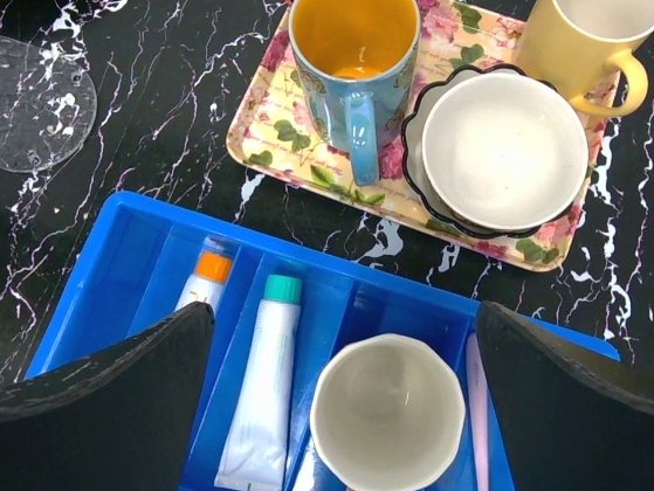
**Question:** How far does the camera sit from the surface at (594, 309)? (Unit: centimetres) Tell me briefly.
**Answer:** It's 35.7 cm away.

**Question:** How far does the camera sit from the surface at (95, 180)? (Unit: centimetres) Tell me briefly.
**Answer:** It's 41.1 cm away.

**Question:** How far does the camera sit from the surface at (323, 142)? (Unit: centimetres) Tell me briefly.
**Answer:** It's 40.1 cm away.

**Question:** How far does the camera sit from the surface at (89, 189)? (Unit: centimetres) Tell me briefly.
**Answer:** It's 40.9 cm away.

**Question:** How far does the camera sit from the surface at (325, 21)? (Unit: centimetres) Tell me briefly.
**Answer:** It's 32.5 cm away.

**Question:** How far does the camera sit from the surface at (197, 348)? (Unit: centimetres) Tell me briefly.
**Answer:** It's 13.5 cm away.

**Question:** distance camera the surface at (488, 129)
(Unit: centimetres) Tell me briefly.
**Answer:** 33.5 cm or so.

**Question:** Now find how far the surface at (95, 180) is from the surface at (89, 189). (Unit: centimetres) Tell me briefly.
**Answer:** Straight line: 1.0 cm.

